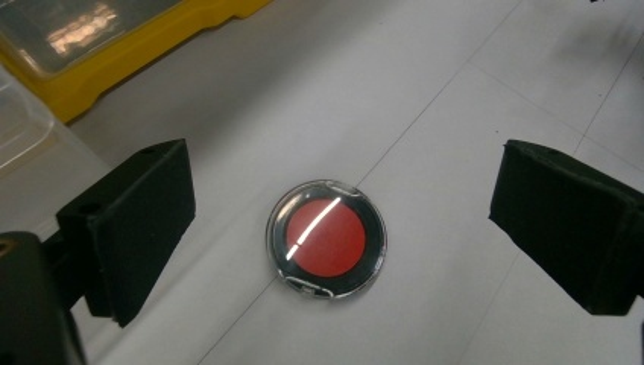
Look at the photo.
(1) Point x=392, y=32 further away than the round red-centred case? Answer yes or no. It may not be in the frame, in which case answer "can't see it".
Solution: Yes
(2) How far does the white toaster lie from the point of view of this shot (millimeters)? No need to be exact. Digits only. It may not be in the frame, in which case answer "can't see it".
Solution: can't see it
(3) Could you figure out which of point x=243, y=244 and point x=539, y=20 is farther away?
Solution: point x=539, y=20
